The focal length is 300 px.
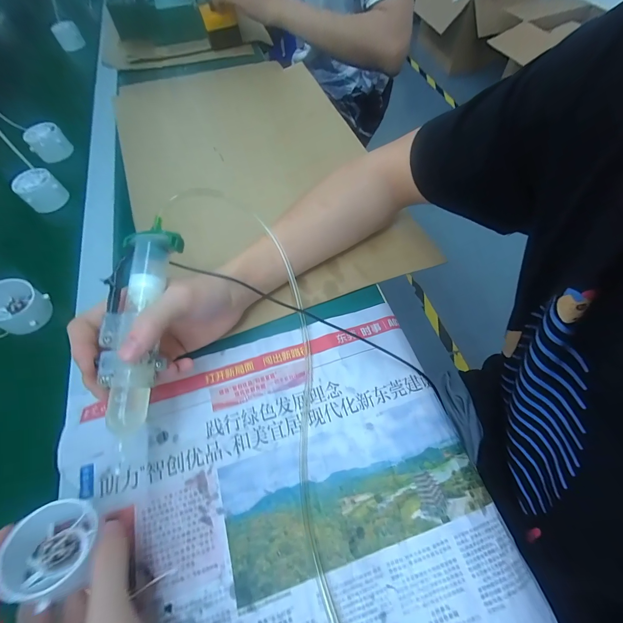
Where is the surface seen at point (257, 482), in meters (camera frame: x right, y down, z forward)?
(-0.045, 0.144, 0.252)

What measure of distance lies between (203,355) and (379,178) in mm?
274

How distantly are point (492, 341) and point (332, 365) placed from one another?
3.193 ft

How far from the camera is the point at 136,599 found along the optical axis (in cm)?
21.4

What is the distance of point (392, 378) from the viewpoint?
0.963 ft

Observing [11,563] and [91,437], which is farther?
[91,437]

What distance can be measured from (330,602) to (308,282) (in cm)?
27.8

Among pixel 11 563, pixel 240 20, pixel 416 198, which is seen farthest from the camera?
pixel 240 20

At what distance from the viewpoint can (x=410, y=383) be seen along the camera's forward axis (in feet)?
0.95

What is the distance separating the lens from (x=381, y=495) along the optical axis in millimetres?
246

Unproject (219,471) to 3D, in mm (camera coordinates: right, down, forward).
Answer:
(-79, 138, 257)

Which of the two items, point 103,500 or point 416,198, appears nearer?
point 103,500

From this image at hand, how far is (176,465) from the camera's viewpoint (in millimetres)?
260

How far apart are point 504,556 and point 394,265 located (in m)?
0.28

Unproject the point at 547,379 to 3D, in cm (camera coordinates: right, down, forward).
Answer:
(19.7, 5.7, 25.0)

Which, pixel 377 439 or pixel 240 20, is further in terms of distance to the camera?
pixel 240 20

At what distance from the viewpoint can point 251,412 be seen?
0.925 ft

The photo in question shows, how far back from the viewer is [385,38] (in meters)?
0.56

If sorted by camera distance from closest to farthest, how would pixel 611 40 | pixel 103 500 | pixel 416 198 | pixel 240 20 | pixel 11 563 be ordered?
1. pixel 611 40
2. pixel 11 563
3. pixel 103 500
4. pixel 416 198
5. pixel 240 20

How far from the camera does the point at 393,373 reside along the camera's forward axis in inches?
11.64

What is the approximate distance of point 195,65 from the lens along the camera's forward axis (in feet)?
2.04

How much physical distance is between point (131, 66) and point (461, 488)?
907 mm

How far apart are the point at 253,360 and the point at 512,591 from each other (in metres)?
0.27
